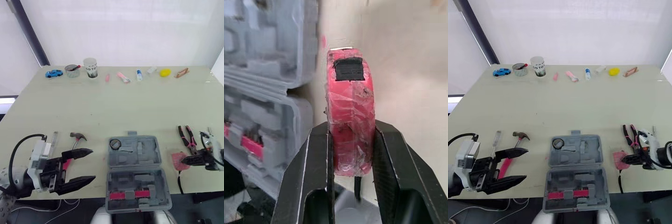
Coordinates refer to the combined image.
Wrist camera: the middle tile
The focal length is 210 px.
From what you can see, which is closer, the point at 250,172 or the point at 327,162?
the point at 327,162

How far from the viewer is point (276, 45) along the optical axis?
18.3 centimetres

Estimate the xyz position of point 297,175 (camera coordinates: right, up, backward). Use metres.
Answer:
(-0.012, -0.019, -0.062)

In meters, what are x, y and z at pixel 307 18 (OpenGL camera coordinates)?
(-0.020, 0.066, -0.145)

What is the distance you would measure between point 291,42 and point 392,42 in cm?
8.6

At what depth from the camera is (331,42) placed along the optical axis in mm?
153

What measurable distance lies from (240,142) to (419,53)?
0.724 feet

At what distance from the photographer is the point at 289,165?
0.217 ft

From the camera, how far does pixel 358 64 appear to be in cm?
8.3

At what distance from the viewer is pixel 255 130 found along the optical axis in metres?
0.23

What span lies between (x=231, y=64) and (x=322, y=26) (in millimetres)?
135

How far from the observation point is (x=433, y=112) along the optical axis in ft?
0.40

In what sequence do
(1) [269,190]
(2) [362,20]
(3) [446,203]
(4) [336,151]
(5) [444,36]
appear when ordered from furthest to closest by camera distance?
(1) [269,190] > (2) [362,20] > (5) [444,36] > (4) [336,151] > (3) [446,203]

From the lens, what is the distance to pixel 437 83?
0.12 meters

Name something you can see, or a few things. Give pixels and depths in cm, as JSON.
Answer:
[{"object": "tape measure", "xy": [351, 109], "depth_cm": 7.6}]

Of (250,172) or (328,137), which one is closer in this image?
(328,137)

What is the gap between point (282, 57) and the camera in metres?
0.18

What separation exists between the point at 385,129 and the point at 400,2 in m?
0.08
